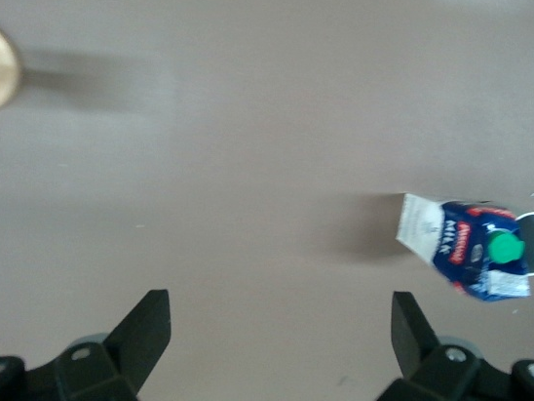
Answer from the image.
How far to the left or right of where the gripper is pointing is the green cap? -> 20.8 cm right.
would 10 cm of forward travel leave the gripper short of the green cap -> Yes.
